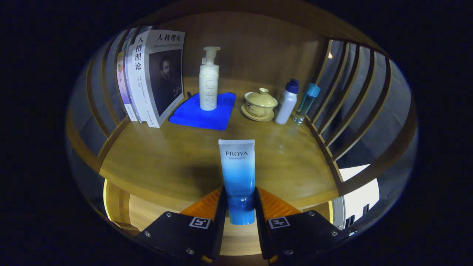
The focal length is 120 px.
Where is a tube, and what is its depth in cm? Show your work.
Pixel: (238, 173)
Edge pixels: (223, 182), (255, 181)
Apparent span = √((255 − 223)² + (182 − 181)²) = 32 px
Real span ≈ 3.3 cm
Depth = focal length × real span / apparent span = 120 × 3.3 / 32 = 12.4 cm
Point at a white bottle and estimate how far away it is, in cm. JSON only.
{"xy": [286, 103], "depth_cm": 25.3}
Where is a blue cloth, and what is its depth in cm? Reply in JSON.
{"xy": [216, 114], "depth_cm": 26.5}
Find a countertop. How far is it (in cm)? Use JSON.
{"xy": [159, 162], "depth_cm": 17.5}
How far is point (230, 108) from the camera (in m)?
0.301
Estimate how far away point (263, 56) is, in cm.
25.1
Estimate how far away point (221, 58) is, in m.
0.256
